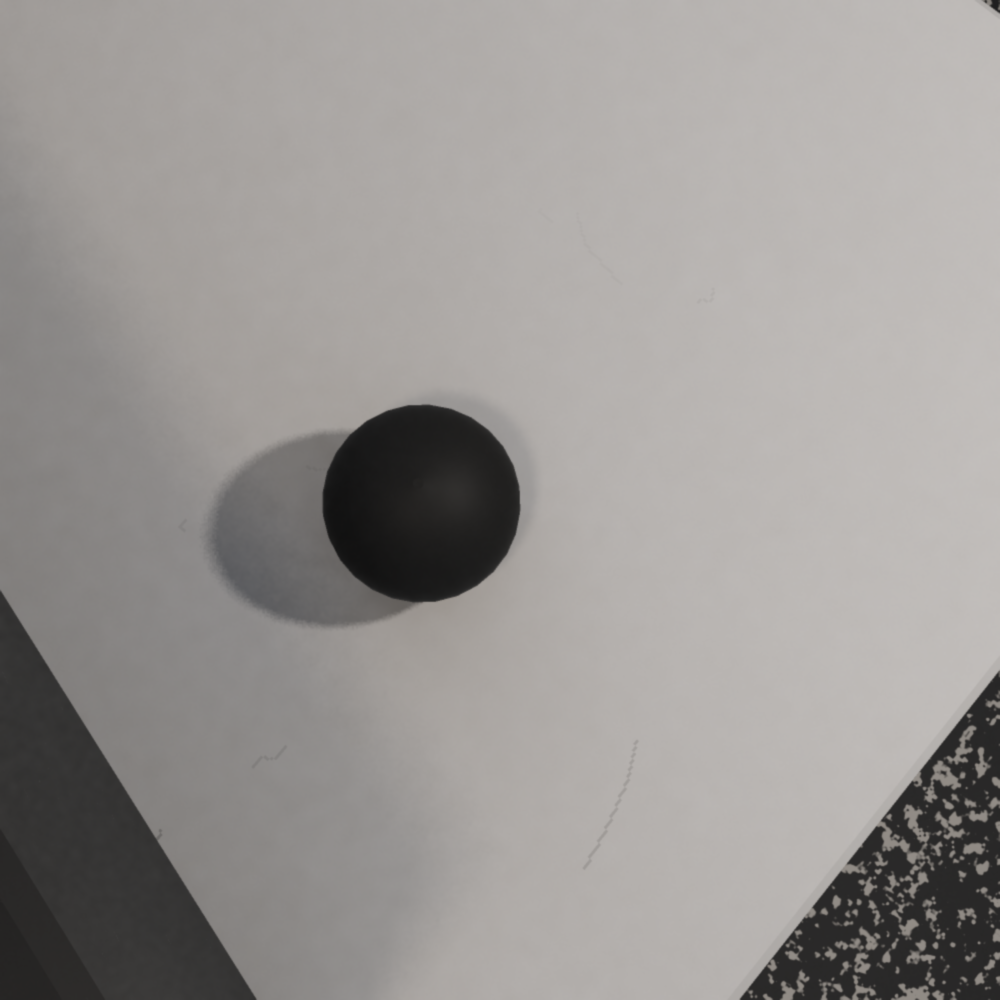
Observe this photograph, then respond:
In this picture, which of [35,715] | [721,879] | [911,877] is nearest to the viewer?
[35,715]

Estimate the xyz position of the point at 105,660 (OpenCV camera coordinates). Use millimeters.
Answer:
(-82, 33, 476)

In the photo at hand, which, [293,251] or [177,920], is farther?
[293,251]

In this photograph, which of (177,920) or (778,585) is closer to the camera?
(177,920)

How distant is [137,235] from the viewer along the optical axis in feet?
1.621

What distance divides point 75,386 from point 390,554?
0.287 feet

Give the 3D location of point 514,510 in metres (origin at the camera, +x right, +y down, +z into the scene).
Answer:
(0.003, 0.002, 0.456)

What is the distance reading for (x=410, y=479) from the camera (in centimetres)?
44.3

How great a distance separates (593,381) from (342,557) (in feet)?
0.230

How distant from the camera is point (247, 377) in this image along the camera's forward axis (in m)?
0.488

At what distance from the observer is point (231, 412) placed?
1.596ft

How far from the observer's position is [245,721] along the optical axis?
0.474m

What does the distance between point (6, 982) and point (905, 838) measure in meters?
0.734

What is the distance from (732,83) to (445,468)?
11.9cm

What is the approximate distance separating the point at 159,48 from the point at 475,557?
0.140 meters

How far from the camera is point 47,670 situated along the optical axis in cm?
47.0

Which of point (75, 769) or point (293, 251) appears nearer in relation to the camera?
point (75, 769)

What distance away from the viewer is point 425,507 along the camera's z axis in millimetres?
443

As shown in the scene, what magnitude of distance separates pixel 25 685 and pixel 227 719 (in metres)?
0.063

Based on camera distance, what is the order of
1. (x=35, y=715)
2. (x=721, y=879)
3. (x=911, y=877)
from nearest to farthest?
(x=35, y=715), (x=721, y=879), (x=911, y=877)

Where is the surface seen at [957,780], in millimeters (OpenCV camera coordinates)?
(225, 138, 1134)

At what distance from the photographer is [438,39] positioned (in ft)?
1.649

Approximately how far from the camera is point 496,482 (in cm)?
45.0
